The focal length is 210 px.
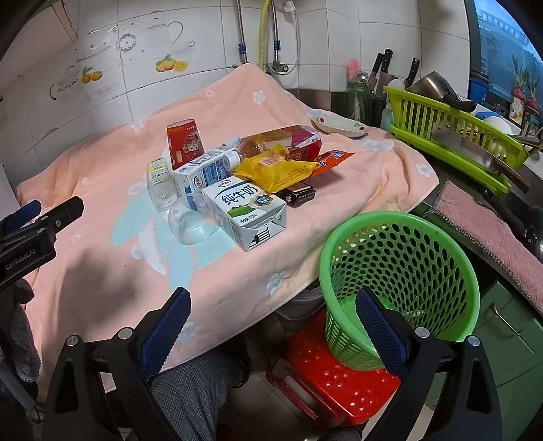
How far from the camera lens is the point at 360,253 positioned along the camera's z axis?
0.378 metres

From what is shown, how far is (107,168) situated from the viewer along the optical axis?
0.453 metres

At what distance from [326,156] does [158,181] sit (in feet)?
0.886

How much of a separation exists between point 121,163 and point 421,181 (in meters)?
0.727

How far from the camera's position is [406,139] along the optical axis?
467 mm

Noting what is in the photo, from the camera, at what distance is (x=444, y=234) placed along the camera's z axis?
0.948 feet

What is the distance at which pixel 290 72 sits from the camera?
0.711m

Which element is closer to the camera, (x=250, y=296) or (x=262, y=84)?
(x=250, y=296)

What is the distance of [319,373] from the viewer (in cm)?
35.1

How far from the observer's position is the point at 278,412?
57.6cm

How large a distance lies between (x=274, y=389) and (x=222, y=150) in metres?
0.860

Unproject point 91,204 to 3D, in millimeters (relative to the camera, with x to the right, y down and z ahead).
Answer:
(-431, -44, 374)

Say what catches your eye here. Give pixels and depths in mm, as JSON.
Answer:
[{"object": "perforated plastic basket", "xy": [404, 267], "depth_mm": 376}]

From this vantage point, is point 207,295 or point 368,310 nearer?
point 368,310

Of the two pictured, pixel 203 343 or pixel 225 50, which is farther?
pixel 225 50

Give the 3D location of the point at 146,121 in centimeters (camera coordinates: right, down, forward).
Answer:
(-35.2, -28.6, 48.0)

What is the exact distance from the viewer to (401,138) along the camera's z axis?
48.2 centimetres

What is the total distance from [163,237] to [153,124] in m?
0.409
